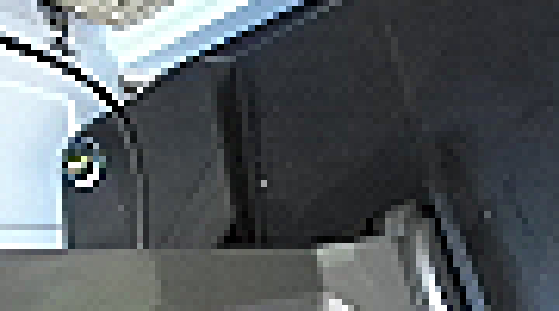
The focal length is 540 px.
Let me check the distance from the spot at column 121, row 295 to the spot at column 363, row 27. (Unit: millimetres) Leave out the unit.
431

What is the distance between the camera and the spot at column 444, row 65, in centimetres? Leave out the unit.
43

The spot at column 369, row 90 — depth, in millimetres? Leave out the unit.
502

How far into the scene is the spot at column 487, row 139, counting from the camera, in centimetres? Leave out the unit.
40

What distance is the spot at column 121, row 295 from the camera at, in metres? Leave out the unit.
0.15

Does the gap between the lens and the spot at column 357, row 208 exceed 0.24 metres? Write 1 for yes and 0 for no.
1

